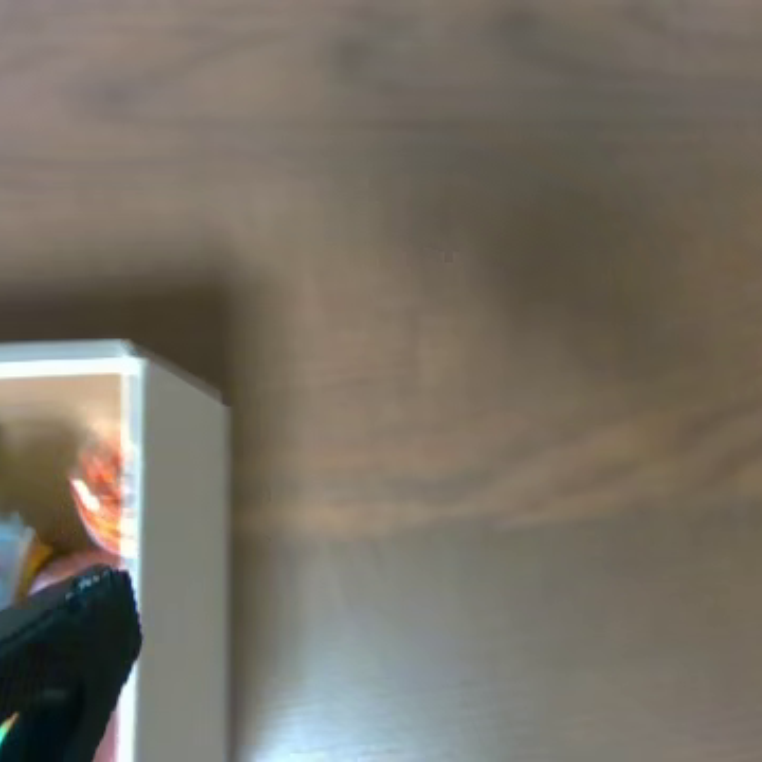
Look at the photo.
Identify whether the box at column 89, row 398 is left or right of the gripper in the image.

left

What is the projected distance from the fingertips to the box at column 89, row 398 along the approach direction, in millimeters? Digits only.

186

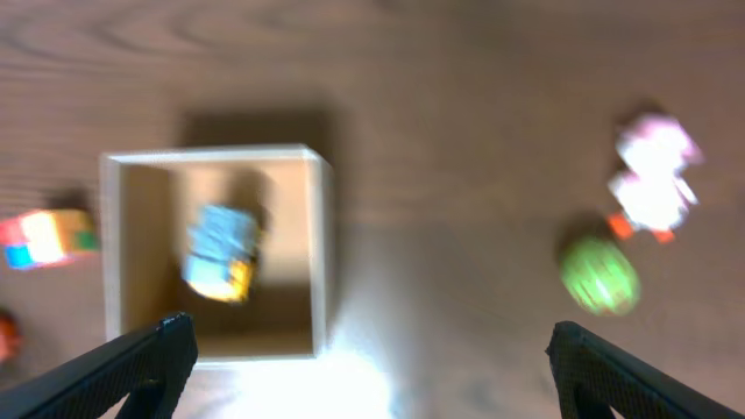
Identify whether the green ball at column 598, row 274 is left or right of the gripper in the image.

right

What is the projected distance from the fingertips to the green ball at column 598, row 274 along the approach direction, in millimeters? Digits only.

232

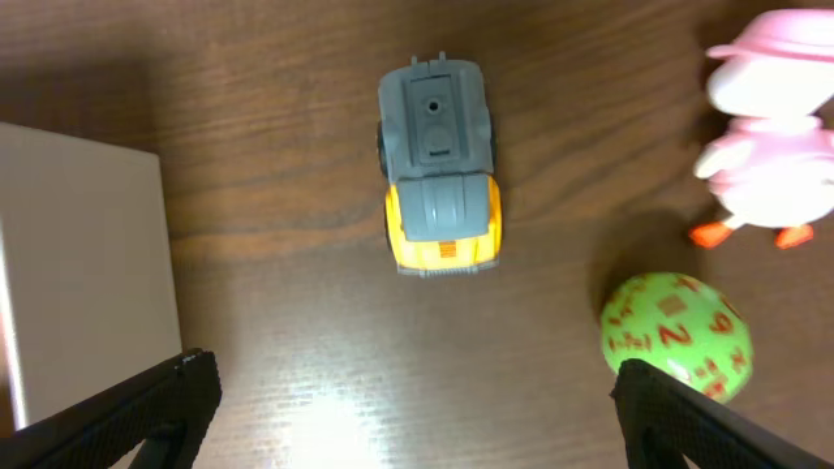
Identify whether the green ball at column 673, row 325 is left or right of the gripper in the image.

right

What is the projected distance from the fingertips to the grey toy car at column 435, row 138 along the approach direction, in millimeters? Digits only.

112

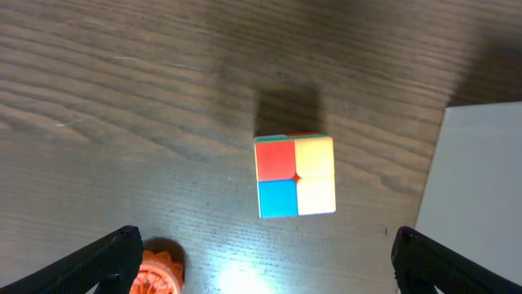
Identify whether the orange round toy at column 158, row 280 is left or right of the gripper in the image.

left

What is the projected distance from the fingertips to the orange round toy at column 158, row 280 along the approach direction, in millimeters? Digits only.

62

